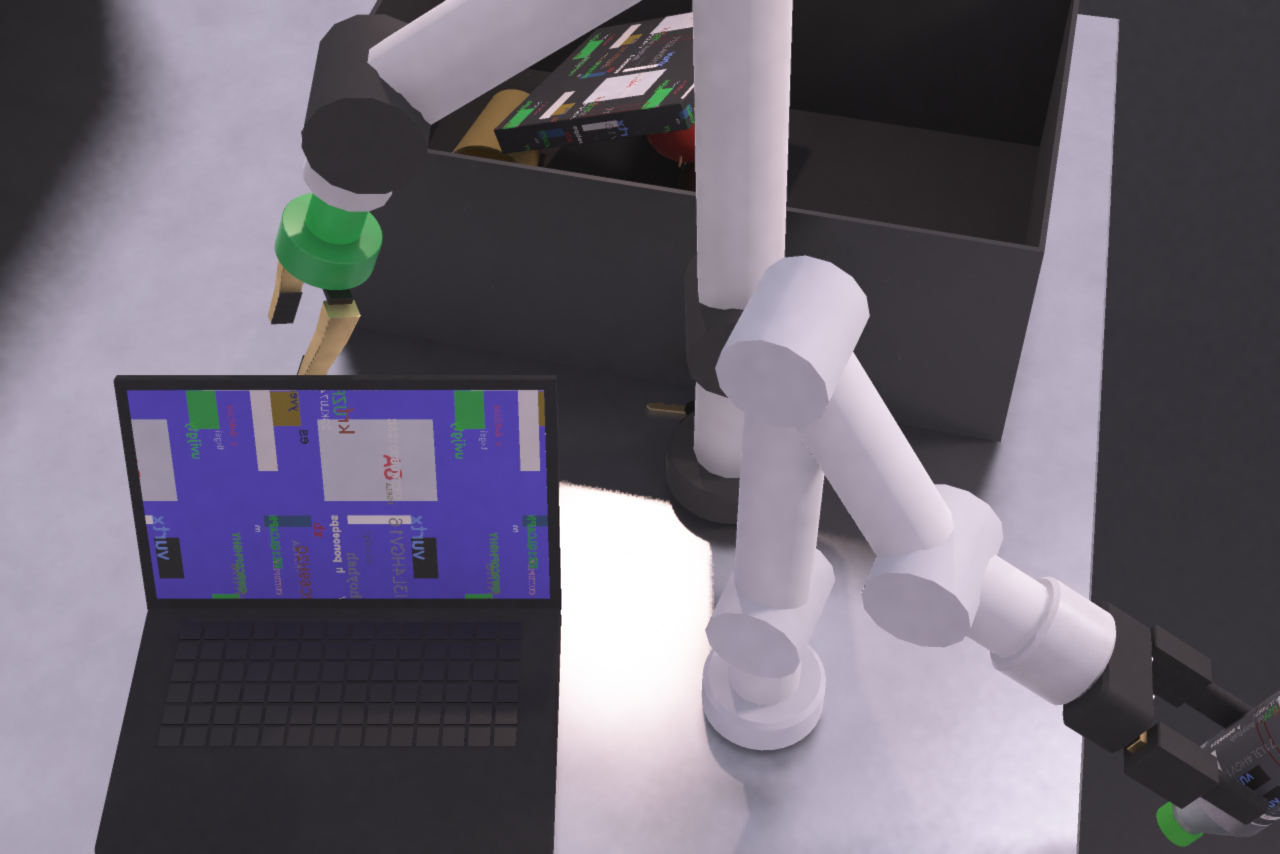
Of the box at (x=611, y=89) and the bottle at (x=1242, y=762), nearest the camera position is the bottle.
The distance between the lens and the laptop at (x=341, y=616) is 1.38 meters.
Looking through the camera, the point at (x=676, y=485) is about 1.46 meters away.
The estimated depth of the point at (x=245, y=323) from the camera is 1.61 meters.
